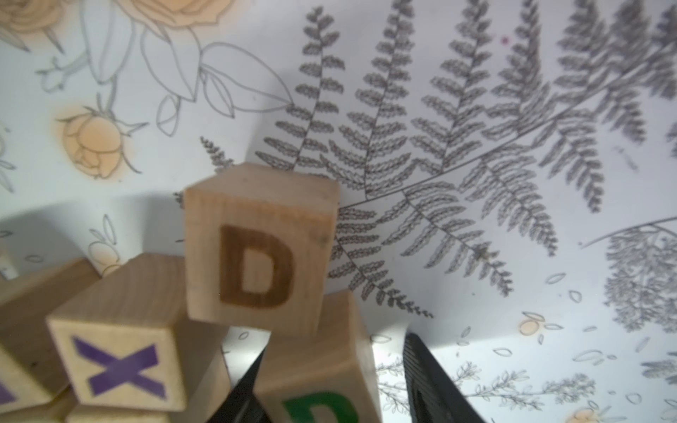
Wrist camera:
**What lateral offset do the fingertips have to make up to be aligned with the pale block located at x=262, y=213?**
Left by 1.6 cm

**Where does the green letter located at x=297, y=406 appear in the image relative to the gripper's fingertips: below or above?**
Below

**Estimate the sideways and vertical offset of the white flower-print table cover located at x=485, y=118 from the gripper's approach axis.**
Right by 4.0 cm; up by 8.0 cm

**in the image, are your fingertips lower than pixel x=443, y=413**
No

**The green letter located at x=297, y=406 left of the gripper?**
Yes

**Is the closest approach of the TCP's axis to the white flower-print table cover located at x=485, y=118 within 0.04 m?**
No

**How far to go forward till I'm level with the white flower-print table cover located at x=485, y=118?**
1.0 cm

